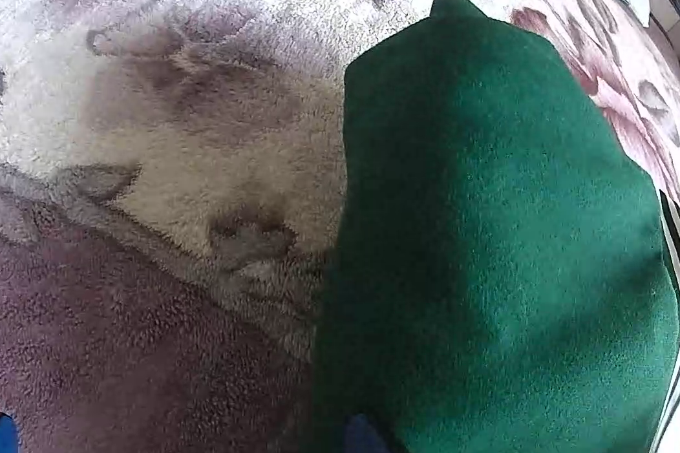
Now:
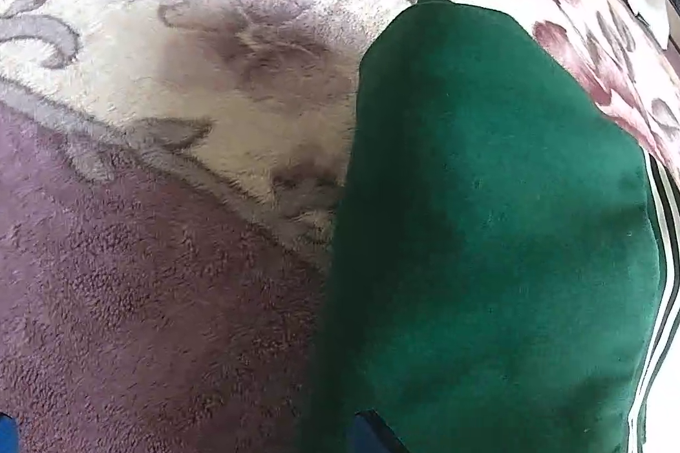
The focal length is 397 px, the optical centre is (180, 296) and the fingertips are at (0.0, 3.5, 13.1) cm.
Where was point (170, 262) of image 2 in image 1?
[99, 332]
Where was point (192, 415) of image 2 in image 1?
out of view
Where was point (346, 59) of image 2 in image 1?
[298, 73]
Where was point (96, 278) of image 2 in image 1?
[25, 352]
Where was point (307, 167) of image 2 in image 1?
[250, 209]
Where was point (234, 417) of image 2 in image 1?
out of view
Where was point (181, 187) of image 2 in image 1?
[107, 245]
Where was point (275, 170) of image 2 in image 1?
[212, 216]
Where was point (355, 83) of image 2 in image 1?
[321, 103]
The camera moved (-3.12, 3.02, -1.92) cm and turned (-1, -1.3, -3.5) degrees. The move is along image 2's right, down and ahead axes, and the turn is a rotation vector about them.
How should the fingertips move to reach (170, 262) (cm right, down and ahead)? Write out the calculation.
Same point in image 1: (99, 332)
Lens distortion: small
Without the rotation = (99, 332) rotated by (1, 1.3, 3.5) degrees = (107, 320)
Shift in x = 107 − 170 = -63 px
Pixels from centre = 107 − 180 = -73 px
Depth = (focal length × move right − pixels from centre × move ahead) ÷ shift = (397 × (-3.12) − (-73) × (-1.92)) ÷ (-63) = (-1238.64 − 140.16) ÷ (-63) = -1378.8 ÷ (-63) = 21.9 cm
Right of the camera = (x − centre x) × depth ÷ focal length = (170 − 180) × 21.9 ÷ 397 = -0.6 cm
Down from the camera = (y − centre y) × depth ÷ focal length = (262 − 296) × 21.9 ÷ 397 = -1.9 cm
From the fingertips = (right, down, depth) − fingertips = (-0.6, -1.9, 21.9) − (0.0, 3.5, 13.1) = (-0.6, -5.4, 8.8) cm
Would the fingertips close on that exact spot? no
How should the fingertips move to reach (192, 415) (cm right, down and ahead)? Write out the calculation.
Same point in image 1: out of view, so can't triangulate
Depth ≈ 19.9 cm
Right of the camera ≈ 0.6 cm
Down from the camera ≈ 6.2 cm
From the fingertips = (right, down, depth) − fingertips = (0.6, 6.2, 19.9) − (0.0, 3.5, 13.1) = (0.6, 2.7, 6.8) cm
Would the fingertips close on that exact spot? no
